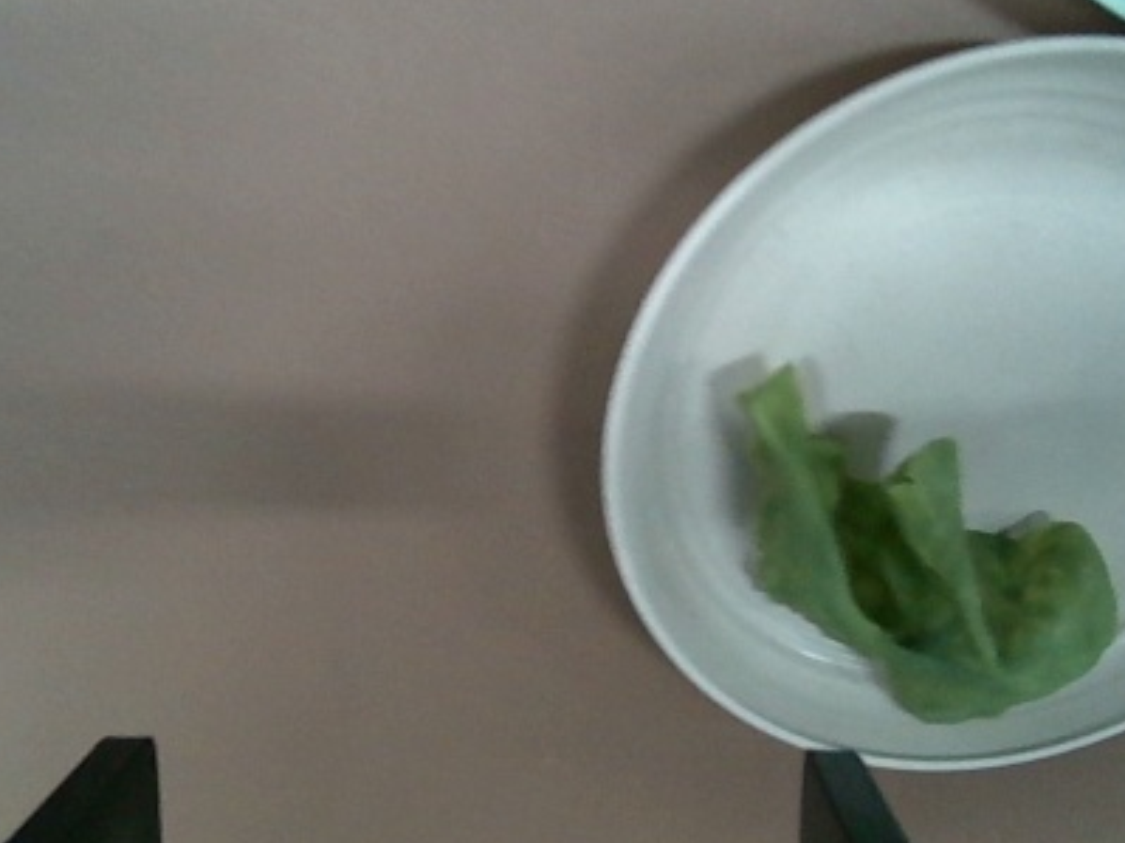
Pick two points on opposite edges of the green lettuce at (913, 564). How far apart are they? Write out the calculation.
Actual span ≈ 10.3 cm
Edges: (751, 457), (1080, 675)
Apparent span = √((1080 - 751)² + (675 - 457)²) = 395 px
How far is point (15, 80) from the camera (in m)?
0.250
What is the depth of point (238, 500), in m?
0.295
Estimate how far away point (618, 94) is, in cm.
25.5
